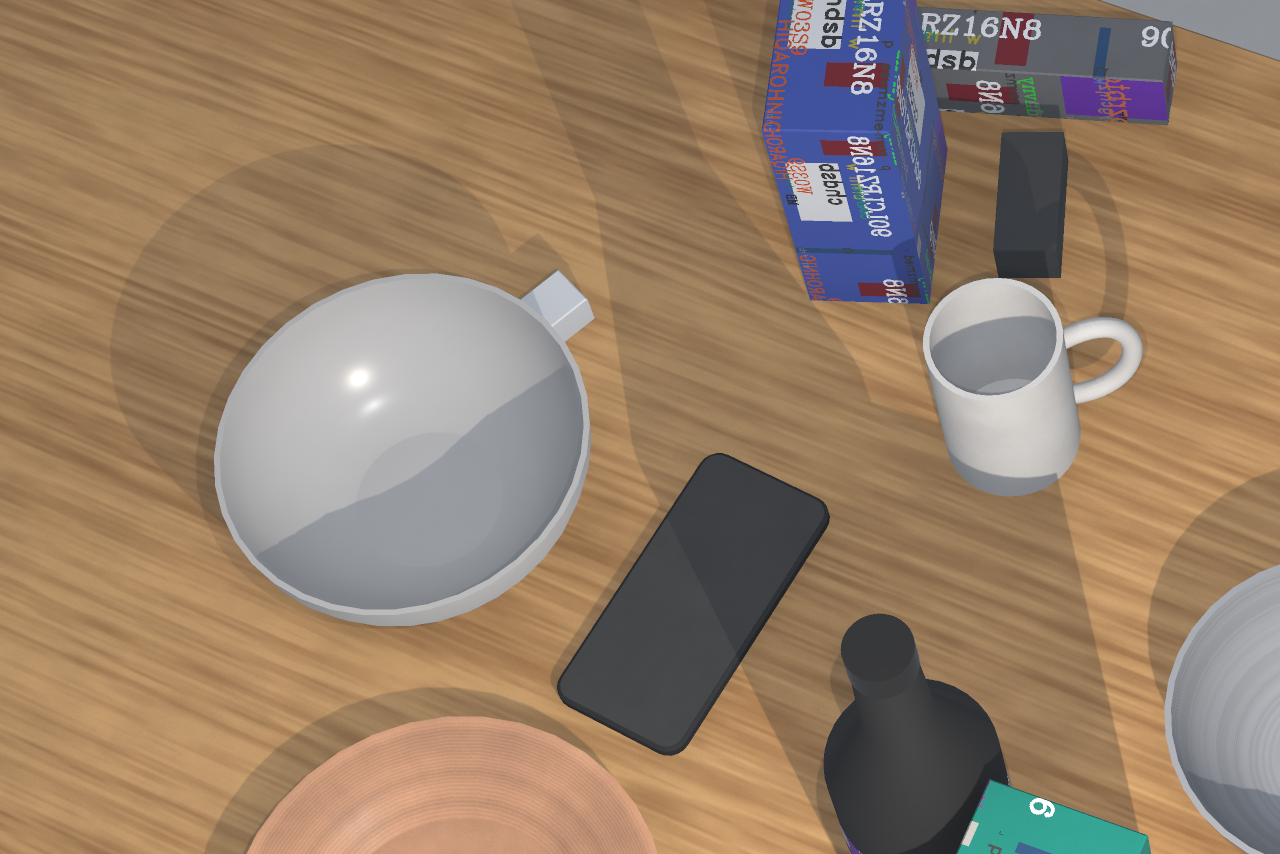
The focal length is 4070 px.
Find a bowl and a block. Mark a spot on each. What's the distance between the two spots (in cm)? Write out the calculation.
Bowl: at (404, 449), depth ≈ 205.9 cm
Block: at (560, 305), depth ≈ 206.2 cm
Difference across the image ≈ 10.8 cm
Depth difference = 206.2 - 205.9 = 0.3 cm
Distance = √(difference across the image² + depth difference²) = √(10.8² + 0.3²) = 10.8 cm
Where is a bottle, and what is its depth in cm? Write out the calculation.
Pixel: (905, 749)
Edge pixels: (829, 734), (996, 734)
Size in the image = 996 - 829 = 167 px
Actual size ≈ 7.1 cm
Depth = focal length × actual size / size in the image = 4070 × 7.1 / 167 = 173.0 cm
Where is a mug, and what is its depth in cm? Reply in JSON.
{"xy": [1003, 358], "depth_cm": 199.8}
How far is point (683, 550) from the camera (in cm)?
199.9
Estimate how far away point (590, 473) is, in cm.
203.8
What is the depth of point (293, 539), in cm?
202.7
